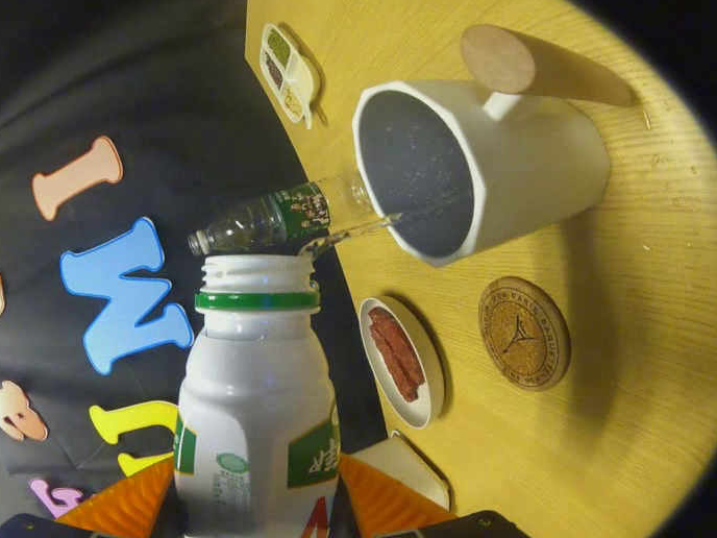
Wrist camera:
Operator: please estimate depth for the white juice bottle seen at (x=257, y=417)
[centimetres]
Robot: ~7.9 cm
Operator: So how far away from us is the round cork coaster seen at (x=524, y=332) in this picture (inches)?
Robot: ~8.5 in
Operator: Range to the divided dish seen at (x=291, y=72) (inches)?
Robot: ~15.5 in
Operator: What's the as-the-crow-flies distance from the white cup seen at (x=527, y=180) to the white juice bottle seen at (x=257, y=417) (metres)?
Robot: ~0.114 m
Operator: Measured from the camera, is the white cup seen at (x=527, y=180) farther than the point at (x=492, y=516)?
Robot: yes
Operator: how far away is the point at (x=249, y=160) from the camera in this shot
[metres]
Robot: ~0.761 m
